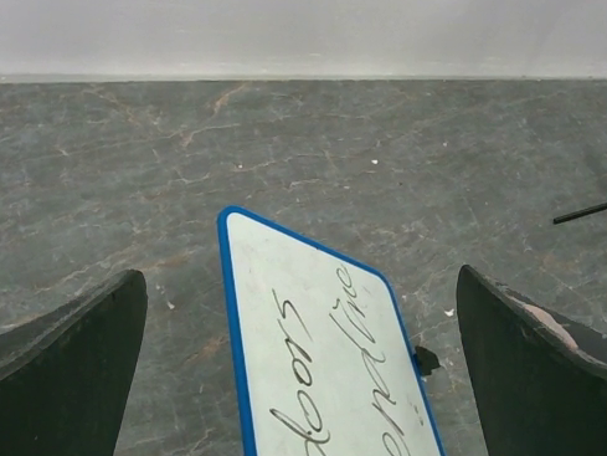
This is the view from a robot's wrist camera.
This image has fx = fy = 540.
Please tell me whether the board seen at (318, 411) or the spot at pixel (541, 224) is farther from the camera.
The spot at pixel (541, 224).
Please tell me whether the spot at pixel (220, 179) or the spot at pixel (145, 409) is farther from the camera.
The spot at pixel (220, 179).
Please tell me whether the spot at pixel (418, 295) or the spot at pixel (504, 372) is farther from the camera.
The spot at pixel (418, 295).
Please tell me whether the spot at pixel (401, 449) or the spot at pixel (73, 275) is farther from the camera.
The spot at pixel (73, 275).
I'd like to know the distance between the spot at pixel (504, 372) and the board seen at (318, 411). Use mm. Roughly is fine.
245 millimetres.
